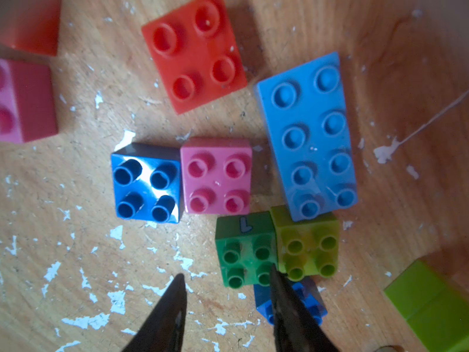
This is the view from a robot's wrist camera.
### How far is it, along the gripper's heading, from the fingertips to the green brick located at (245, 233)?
around 15 mm

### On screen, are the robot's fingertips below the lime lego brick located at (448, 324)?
no

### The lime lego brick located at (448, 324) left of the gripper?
no

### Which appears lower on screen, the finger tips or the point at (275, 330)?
the point at (275, 330)

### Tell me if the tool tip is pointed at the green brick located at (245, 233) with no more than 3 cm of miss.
yes

